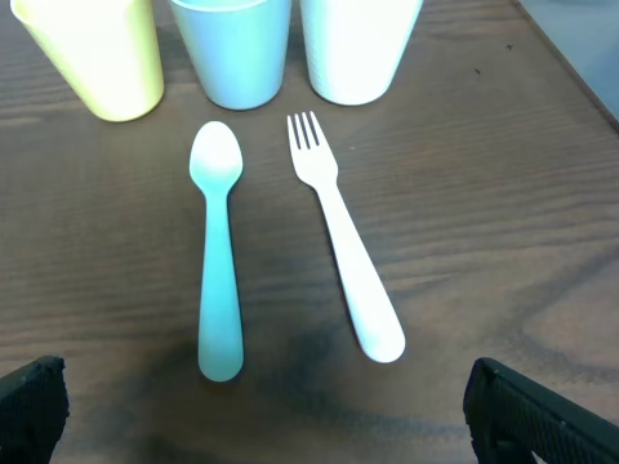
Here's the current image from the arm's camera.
### Which border of the image, left or right, is farther from the yellow cup?
right

### Would pulling the yellow cup to the right bring it closer to the centre of the photo?
yes

